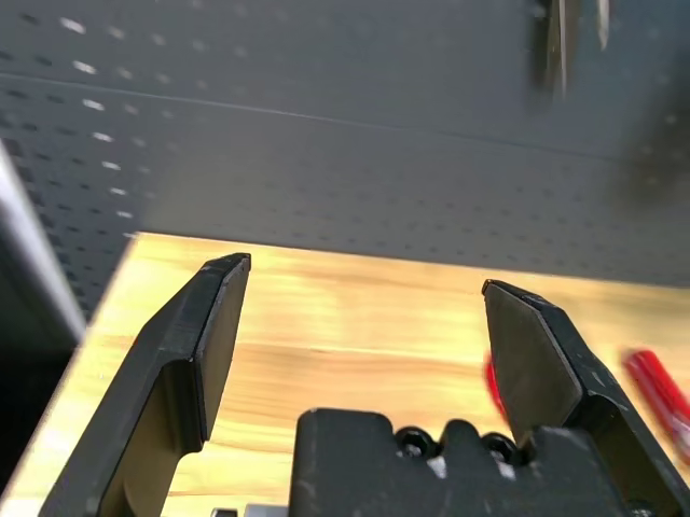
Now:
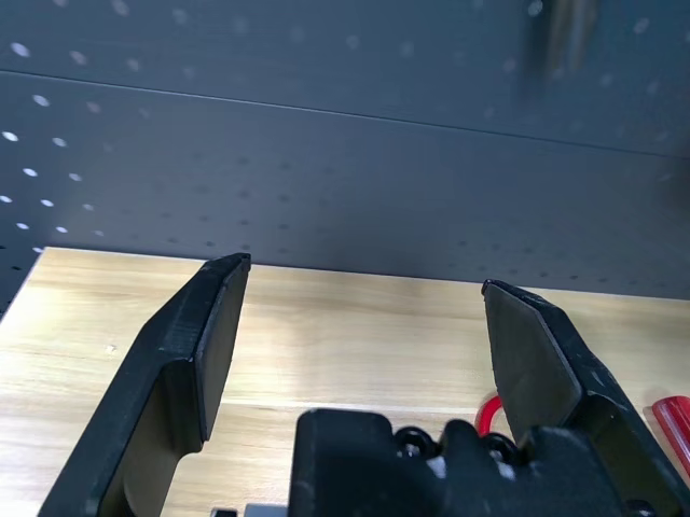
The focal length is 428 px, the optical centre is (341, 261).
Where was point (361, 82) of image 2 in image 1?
[397, 107]
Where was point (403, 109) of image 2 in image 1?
[426, 125]
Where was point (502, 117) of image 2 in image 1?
[495, 132]
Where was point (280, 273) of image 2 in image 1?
[327, 256]
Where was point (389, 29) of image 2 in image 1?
[417, 72]
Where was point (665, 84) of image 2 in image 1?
[607, 109]
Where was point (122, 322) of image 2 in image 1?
hidden
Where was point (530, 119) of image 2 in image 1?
[515, 132]
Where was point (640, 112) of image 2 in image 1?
[593, 128]
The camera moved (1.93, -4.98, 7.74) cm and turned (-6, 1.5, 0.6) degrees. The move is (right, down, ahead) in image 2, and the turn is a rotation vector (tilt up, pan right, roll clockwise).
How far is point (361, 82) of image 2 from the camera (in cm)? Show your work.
Match in image 1: (397, 107)
Lens distortion: small
Without the rotation = (397, 107) rotated by (6, -1.5, -0.6) degrees = (386, 54)
Disparity in y = 54 - 82 = -28 px
Pixels from centre = 54 - 261 = -207 px
Depth = (focal length * move down - pixels from centre * move ahead) / disparity = (428 * (-4.98) - (-207) * 7.74) / (-28) = (-2131.44 - (-1602.18)) / (-28) = -529.26 / (-28) = 18.9 cm
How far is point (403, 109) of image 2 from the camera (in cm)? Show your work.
Match in image 1: (426, 125)
Lens distortion: small
Without the rotation = (426, 125) rotated by (6, -1.5, -0.6) degrees = (416, 74)
Disparity in y = 74 - 109 = -35 px
Pixels from centre = 74 - 261 = -187 px
Depth = (focal length * move down - pixels from centre * move ahead) / disparity = (428 * (-4.98) - (-187) * 7.74) / (-35) = (-2131.44 - (-1447.38)) / (-35) = -684.06 / (-35) = 19.5 cm
